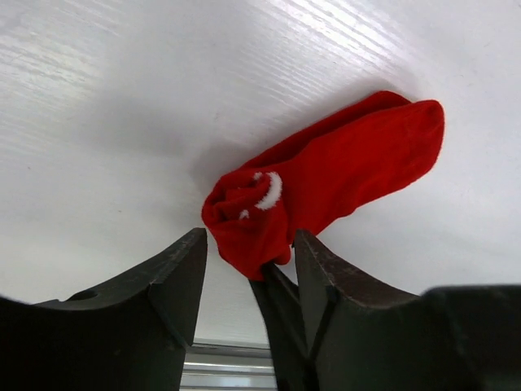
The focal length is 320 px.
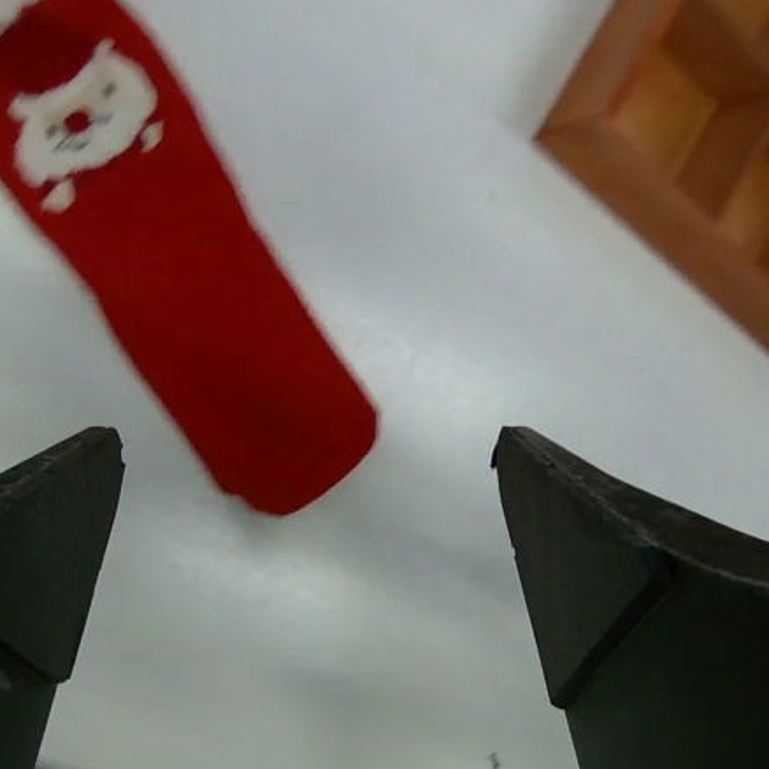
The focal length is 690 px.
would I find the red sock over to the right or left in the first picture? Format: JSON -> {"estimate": "right"}
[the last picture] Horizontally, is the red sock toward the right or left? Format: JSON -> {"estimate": "left"}
